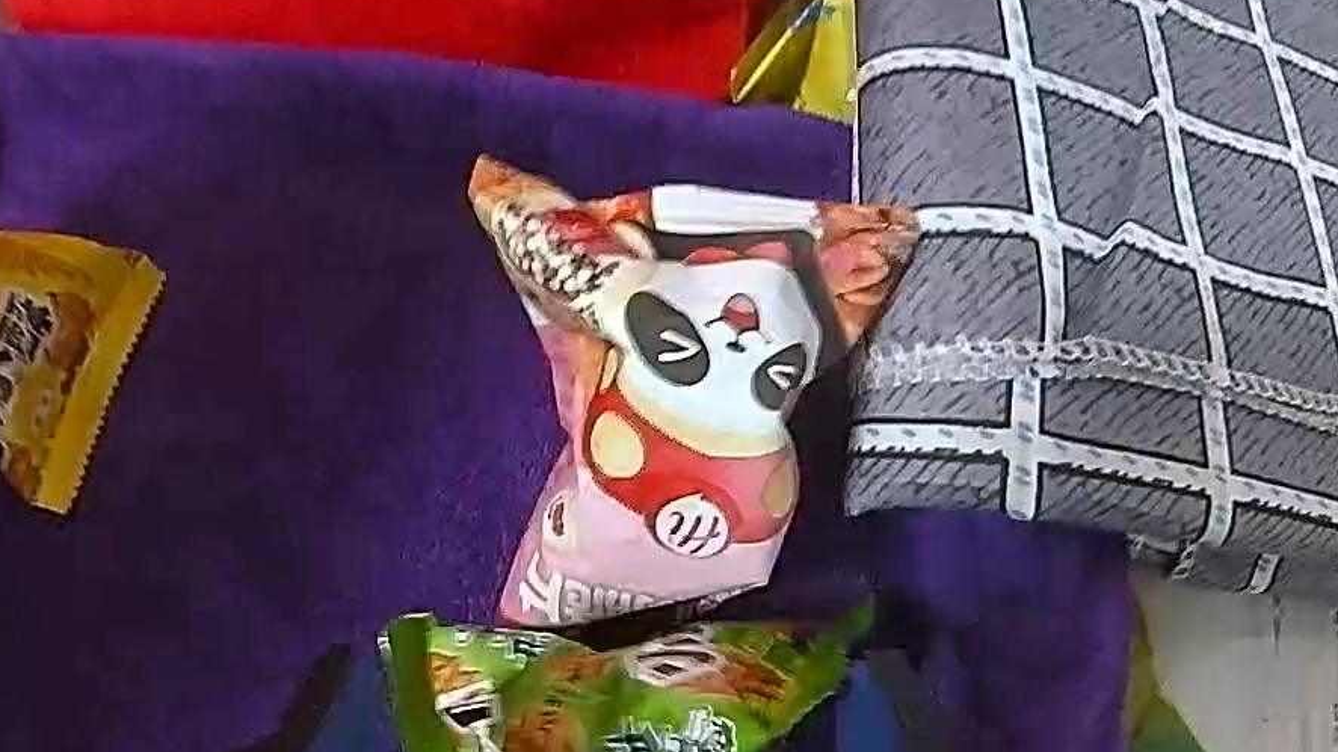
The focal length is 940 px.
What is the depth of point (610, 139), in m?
0.21
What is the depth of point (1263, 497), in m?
0.14
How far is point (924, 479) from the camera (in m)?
0.16
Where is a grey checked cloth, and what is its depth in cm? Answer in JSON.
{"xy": [1284, 165], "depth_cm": 17.3}
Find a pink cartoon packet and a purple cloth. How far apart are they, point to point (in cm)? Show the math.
Pink cartoon packet: pixel (680, 308), depth ≈ 14.4 cm
Purple cloth: pixel (328, 444), depth ≈ 19.9 cm
Offset across the image ≈ 7.6 cm
Depth offset = 19.9 − 14.4 = 5.5 cm
Straight-line distance = √(offset across the image² + depth offset²) = √(7.6² + 5.5²) = 9.4 cm
